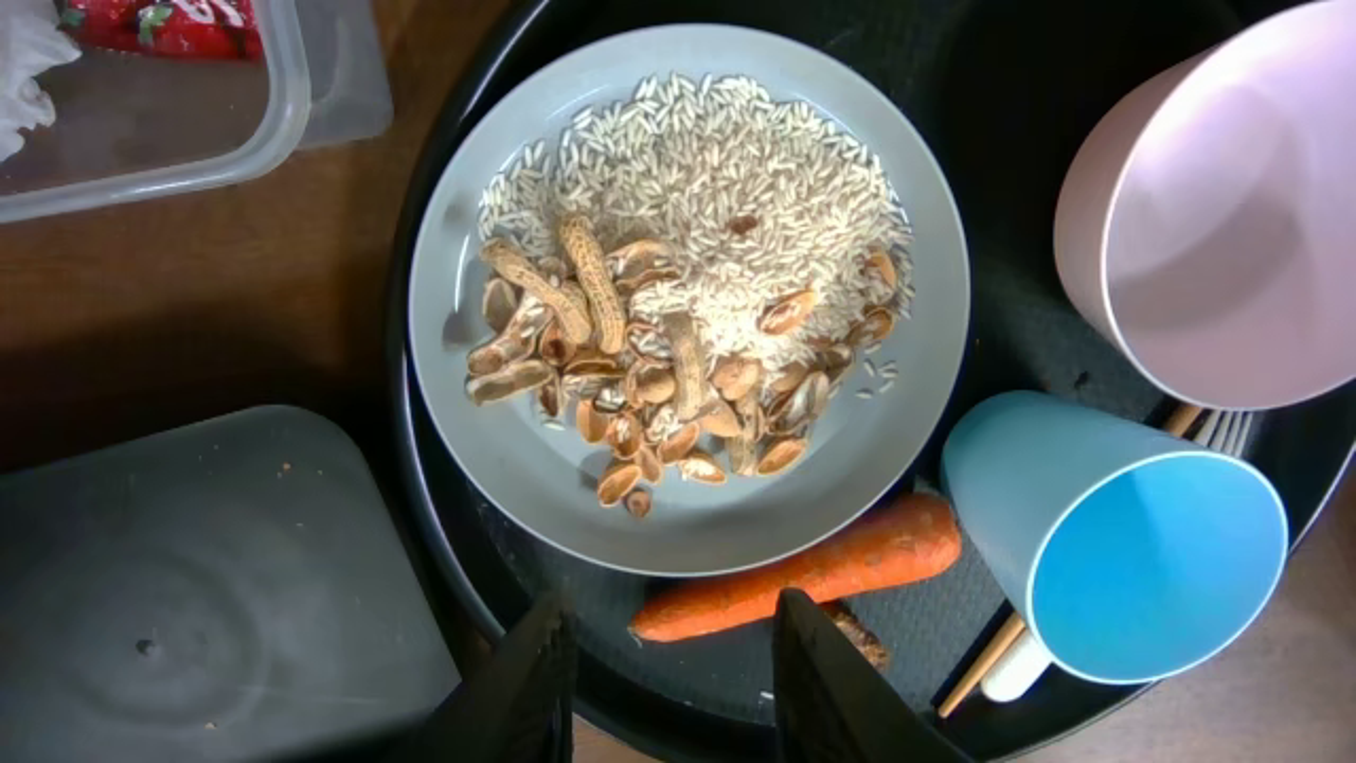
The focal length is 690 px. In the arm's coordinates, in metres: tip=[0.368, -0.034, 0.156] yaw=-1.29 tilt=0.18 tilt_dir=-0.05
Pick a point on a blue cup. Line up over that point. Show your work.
Blue cup: at (1123, 522)
Going straight down, the gripper lands at: (652, 364)
Error right in the image ≈ 0.165 m
Error up in the image ≈ -0.054 m
Image right, in the arm's axes = (cos(yaw), sin(yaw)) = (cos(-1.29), sin(-1.29)) = (0.277, -0.961)
Image up, in the arm's axes = (-sin(yaw), cos(yaw)) = (0.961, 0.277)
Move = error right × image right + error up × image up = 0.165 × (0.277, -0.961) + (-0.054) × (0.961, 0.277) = (-0.006, -0.174) m
Goal = tip + move = (0.368, -0.034) + (-0.006, -0.174) = (0.362, -0.208) m
Distance to move = √((-0.006)² + (-0.174)²) = 0.174 m
Lined up already (within 0.02 m)? 0.174 ≥ 0.02, so no
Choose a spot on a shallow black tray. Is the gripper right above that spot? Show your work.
Shallow black tray: at (1005, 73)
Going straight down, the gripper lands at: (652, 364)
Error right in the image ≈ 0.120 m
Error up in the image ≈ 0.095 m
Image right, in the arm's axes = (cos(yaw), sin(yaw)) = (cos(-1.29), sin(-1.29)) = (0.277, -0.961)
Image up, in the arm's axes = (-sin(yaw), cos(yaw)) = (0.961, 0.277)
Move = error right × image right + error up × image up = 0.120 × (0.277, -0.961) + 0.095 × (0.961, 0.277) = (0.125, -0.089) m
Goal = tip + move = (0.368, -0.034) + (0.125, -0.089) = (0.493, -0.123) m
Distance to move = √(0.125² + (-0.089)²) = 0.153 m
Lined up (within 0.02 m)? 0.153 ≥ 0.02, so no
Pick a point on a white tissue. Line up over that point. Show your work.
White tissue: at (39, 49)
Going straight down, the gripper lands at: (652, 364)
Error right in the image ≈ -0.176 m
Error up in the image ≈ 0.093 m
Image right, in the arm's axes = (cos(yaw), sin(yaw)) = (cos(-1.29), sin(-1.29)) = (0.277, -0.961)
Image up, in the arm's axes = (-sin(yaw), cos(yaw)) = (0.961, 0.277)
Move = error right × image right + error up × image up = -0.176 × (0.277, -0.961) + 0.093 × (0.961, 0.277) = (0.041, 0.195) m
Goal = tip + move = (0.368, -0.034) + (0.041, 0.195) = (0.409, 0.161) m
Distance to move = √(0.041² + 0.195²) = 0.199 m
Lined up already (within 0.02 m)? 0.199 ≥ 0.02, so no
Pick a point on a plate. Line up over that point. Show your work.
Plate: at (723, 528)
Going straight down, the gripper lands at: (652, 364)
Error right in the image ≈ 0.028 m
Error up in the image ≈ -0.069 m
Image right, in the arm's axes = (cos(yaw), sin(yaw)) = (cos(-1.29), sin(-1.29)) = (0.277, -0.961)
Image up, in the arm's axes = (-sin(yaw), cos(yaw)) = (0.961, 0.277)
Move = error right × image right + error up × image up = 0.028 × (0.277, -0.961) + (-0.069) × (0.961, 0.277) = (-0.059, -0.046) m
Goal = tip + move = (0.368, -0.034) + (-0.059, -0.046) = (0.309, -0.080) m
Distance to move = √((-0.059)² + (-0.046)²) = 0.075 m
Lined up already (within 0.02 m)? 0.075 ≥ 0.02, so no
